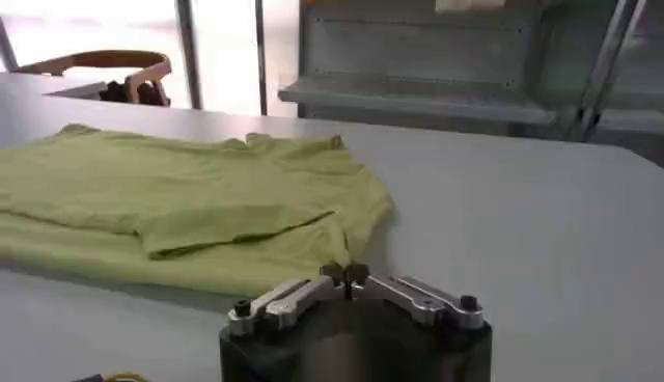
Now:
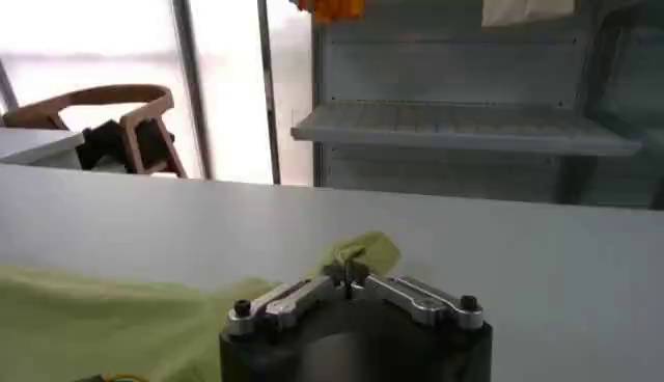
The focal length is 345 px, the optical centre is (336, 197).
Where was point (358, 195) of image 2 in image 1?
[325, 122]
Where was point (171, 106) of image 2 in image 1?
[169, 71]
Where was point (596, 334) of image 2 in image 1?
[442, 176]
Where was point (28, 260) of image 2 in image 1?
[109, 142]
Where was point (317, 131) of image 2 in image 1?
[301, 94]
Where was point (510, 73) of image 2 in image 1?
[468, 54]
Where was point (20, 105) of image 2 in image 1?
[20, 64]
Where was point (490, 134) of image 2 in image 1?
[442, 102]
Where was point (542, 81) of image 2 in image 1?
[493, 63]
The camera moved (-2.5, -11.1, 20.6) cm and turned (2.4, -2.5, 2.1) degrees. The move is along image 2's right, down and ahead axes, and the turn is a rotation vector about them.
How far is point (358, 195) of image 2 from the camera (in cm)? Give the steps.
Same point in image 1: (325, 122)
Lens distortion: small
With the camera's turn undone = (325, 122) rotated by (-2.4, 2.5, -2.1) degrees = (338, 137)
Shift in y = 137 - 195 = -58 px
Pixels from centre = 137 - 197 = -60 px
Depth = (focal length × move down - pixels from centre × move ahead) / shift = (345 × (-11.1) - (-60) × 20.6) / (-58) = (-3829.5 - (-1236)) / (-58) = -2593.5 / (-58) = 44.7 cm
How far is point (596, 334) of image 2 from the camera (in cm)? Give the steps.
Same point in image 1: (442, 176)
Lens distortion: small
With the camera's turn undone = (442, 176) rotated by (-2.4, 2.5, -2.1) degrees = (458, 186)
Shift in y = 186 - 334 = -148 px
Pixels from centre = 186 - 197 = -11 px
Depth = (focal length × move down - pixels from centre × move ahead) / shift = (345 × (-11.1) - (-11) × 20.6) / (-148) = (-3829.5 - (-226.6)) / (-148) = -3602.9 / (-148) = 24.3 cm
